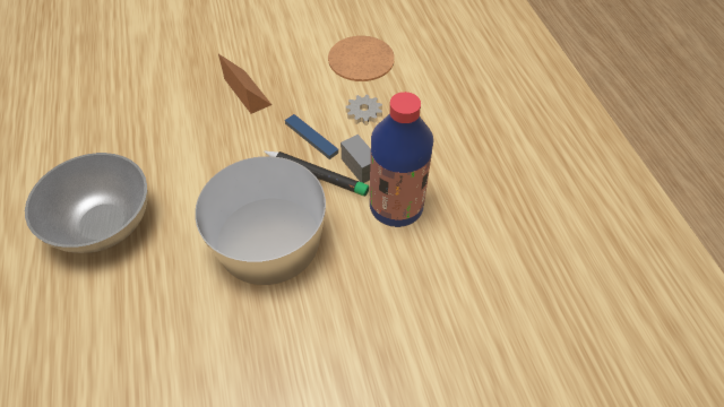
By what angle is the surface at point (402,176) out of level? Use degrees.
90°.
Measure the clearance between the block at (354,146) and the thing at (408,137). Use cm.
1.6 centimeters.
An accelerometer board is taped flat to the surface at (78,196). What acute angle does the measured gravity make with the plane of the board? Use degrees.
45°.
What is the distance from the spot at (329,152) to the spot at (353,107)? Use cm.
8.2 centimeters.
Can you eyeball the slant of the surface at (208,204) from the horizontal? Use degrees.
82°.
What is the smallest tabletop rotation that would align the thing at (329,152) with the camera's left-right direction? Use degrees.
46°.
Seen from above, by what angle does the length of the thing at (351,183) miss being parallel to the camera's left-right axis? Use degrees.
26°.
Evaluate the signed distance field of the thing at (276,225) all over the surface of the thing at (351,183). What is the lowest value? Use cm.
4.0 centimeters.
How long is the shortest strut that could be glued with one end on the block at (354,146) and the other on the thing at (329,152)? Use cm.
1.0 centimeters.
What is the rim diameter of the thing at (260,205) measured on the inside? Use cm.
13.4 centimeters.
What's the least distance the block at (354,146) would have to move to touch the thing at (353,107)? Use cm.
4.6 centimeters.
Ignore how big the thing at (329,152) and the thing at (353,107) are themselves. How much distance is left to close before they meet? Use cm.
5.0 centimeters.
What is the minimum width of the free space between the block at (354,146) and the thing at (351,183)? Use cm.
0.4 centimeters.
